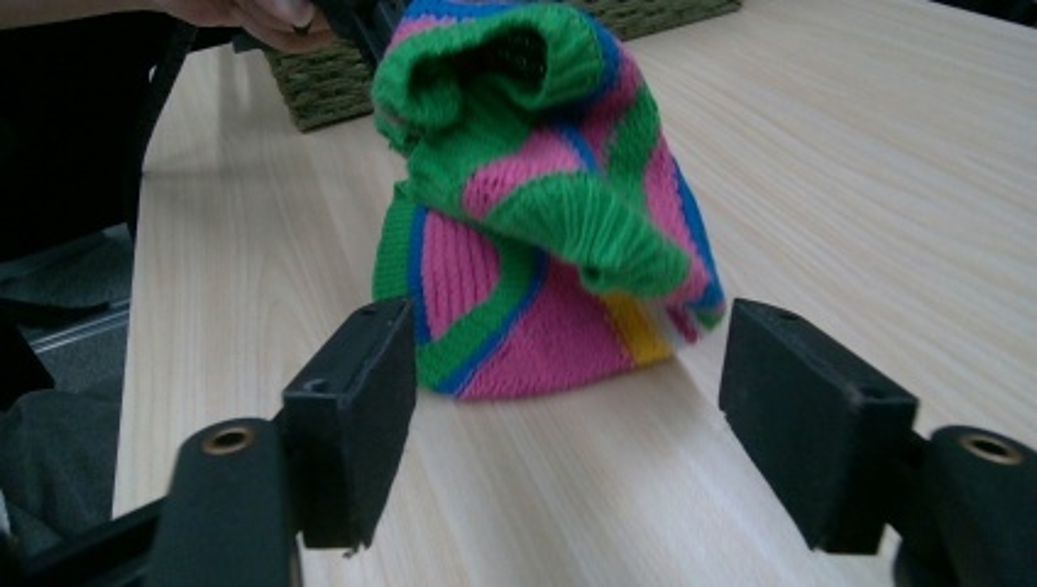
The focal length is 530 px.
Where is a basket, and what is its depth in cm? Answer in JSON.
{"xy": [321, 79], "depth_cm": 35.5}
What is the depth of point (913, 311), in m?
0.213
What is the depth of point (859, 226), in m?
0.252
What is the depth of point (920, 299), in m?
0.218
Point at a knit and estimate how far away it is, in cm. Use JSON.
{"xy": [512, 99], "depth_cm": 14.3}
